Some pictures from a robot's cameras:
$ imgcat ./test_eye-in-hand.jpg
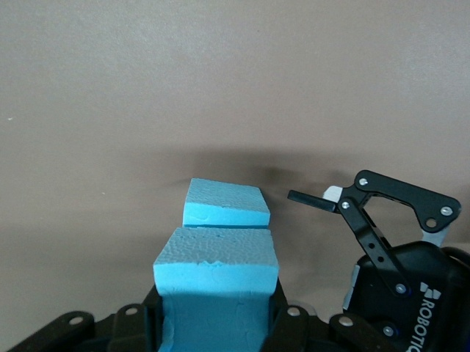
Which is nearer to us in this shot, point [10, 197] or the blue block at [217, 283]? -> the blue block at [217, 283]
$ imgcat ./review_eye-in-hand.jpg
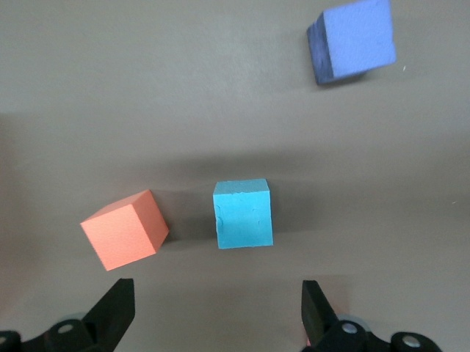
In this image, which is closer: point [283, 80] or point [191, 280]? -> point [283, 80]
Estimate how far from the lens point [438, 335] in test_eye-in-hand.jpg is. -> about 6.1 inches
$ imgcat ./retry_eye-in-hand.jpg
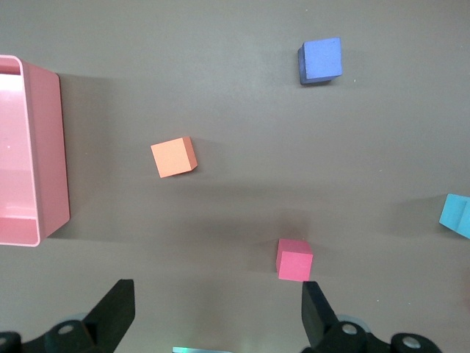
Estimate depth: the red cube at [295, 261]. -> about 21.1 inches
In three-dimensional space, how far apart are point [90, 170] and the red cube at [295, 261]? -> about 17.6 inches
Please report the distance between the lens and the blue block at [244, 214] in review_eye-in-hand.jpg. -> about 11.6 inches
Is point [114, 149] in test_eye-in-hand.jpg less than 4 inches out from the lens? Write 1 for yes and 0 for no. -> 0
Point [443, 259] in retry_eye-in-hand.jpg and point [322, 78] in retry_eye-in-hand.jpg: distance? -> about 17.9 inches
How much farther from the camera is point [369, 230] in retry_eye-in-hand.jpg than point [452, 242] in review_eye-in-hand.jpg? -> 8.5 inches
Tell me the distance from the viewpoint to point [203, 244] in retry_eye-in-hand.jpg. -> about 23.7 inches
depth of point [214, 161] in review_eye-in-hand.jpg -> about 13.3 inches
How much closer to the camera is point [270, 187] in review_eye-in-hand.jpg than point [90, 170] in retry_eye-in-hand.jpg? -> 9.2 inches
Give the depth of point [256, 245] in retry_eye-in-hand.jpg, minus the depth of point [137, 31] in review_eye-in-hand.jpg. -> 11.5 inches
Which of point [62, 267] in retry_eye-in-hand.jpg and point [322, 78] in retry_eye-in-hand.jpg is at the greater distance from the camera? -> point [62, 267] in retry_eye-in-hand.jpg
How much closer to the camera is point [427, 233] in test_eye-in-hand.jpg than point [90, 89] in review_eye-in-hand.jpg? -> 6.0 inches
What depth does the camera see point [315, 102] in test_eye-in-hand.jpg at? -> about 9.3 inches
